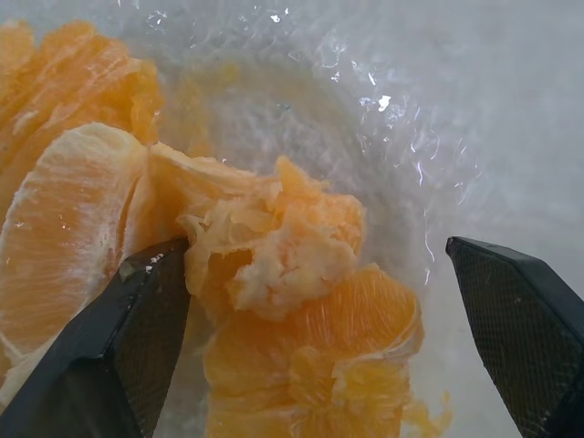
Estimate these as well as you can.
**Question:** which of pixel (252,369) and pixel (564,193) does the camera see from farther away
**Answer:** pixel (564,193)

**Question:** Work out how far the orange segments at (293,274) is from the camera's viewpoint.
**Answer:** 8.4 centimeters

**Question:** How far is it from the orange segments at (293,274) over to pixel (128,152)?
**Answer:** 4.9 centimeters

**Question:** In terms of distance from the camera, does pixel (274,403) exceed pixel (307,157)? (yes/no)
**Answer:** no

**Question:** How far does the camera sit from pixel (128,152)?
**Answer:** 8.6 centimeters

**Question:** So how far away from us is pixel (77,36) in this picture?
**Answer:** 9.4 centimeters

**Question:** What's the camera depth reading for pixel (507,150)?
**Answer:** 13.2 centimeters

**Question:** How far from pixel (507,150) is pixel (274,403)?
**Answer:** 11.9 centimeters

